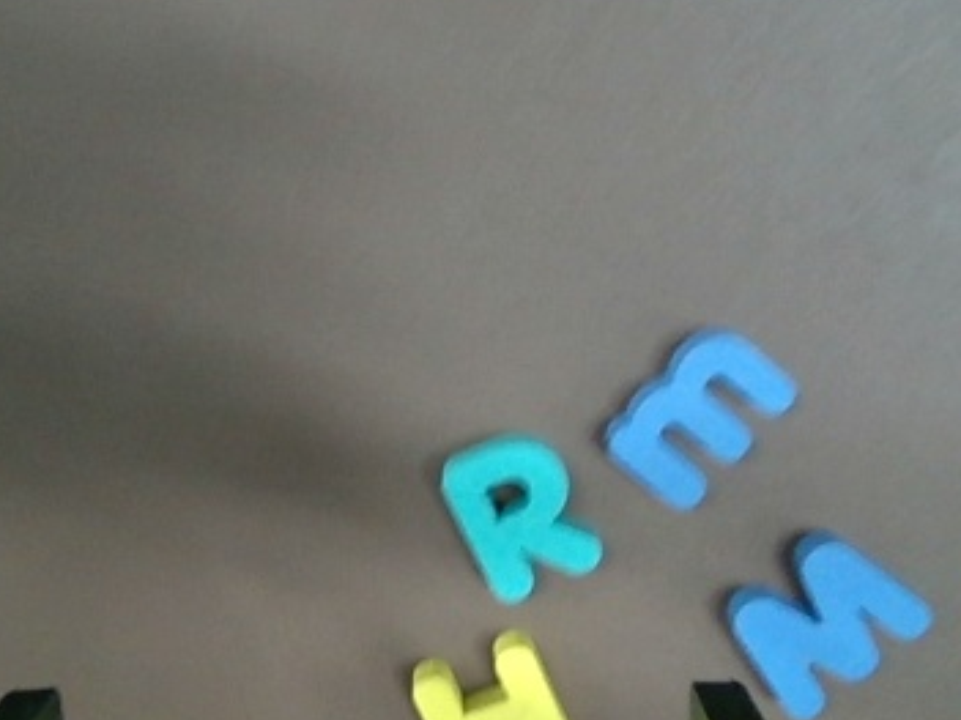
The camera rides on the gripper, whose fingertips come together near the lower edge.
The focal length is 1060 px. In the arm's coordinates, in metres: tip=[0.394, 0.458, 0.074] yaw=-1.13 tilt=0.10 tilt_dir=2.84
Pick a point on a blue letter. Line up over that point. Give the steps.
Blue letter: pixel (787, 639)
Spot straight below the gripper: (422, 510)
Offset right in the image ≈ 0.083 m
Offset up in the image ≈ -0.029 m
Image right, in the arm's axes = (cos(yaw), sin(yaw)) = (cos(-1.13), sin(-1.13)) = (0.427, -0.904)
Image up, in the arm's axes = (-sin(yaw), cos(yaw)) = (0.904, 0.427)
Move = offset right * image right + offset up * image up = 0.083 * (0.427, -0.904) + (-0.029) * (0.904, 0.427) = (0.009, -0.087) m
Goal = tip + move = (0.394, 0.458) + (0.009, -0.087) = (0.403, 0.371) m
Distance to move = sqrt(0.009^2 + (-0.087)^2) = 0.087 m
Lined up before moving (within 0.02 m)? 0.087 >= 0.02, so no
